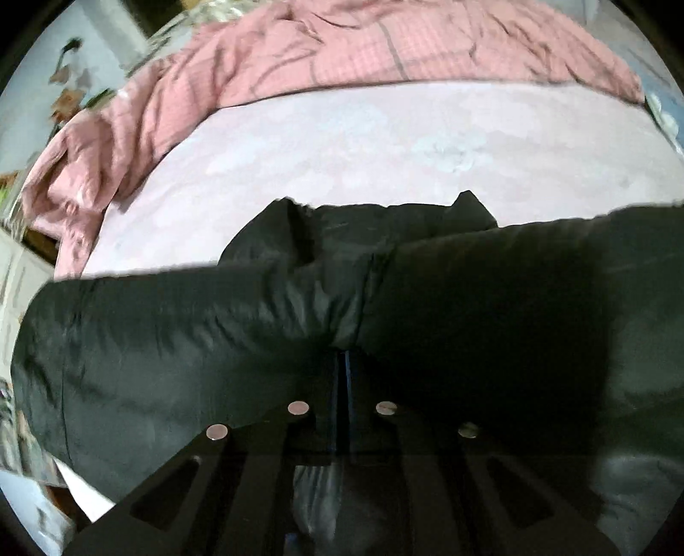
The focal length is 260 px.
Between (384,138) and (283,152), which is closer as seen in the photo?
(384,138)

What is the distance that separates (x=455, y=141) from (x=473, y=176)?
1.94 inches

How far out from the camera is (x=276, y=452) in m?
0.060

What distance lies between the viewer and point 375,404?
0.081 m

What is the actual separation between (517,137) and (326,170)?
18.9 centimetres

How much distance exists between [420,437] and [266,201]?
0.218 metres

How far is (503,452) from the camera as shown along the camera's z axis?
54 millimetres

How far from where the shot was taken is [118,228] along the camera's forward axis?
0.329m

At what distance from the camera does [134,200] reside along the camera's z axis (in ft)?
1.154

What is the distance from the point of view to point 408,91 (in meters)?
0.240

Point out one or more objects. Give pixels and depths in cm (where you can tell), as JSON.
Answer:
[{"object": "bed sheet", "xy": [384, 149], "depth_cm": 20.9}, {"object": "rumpled pink checked quilt", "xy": [342, 51]}, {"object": "jacket", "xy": [213, 324], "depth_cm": 10.7}]

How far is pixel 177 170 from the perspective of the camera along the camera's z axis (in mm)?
325

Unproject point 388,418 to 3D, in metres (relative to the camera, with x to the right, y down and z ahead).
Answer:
(0.015, 0.040, 0.074)

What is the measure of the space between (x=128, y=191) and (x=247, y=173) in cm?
33.1

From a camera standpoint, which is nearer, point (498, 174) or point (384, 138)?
point (498, 174)

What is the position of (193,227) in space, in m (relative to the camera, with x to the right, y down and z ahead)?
(-0.156, -0.065, 0.242)

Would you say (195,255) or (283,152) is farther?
(283,152)

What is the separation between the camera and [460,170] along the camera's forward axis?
178mm
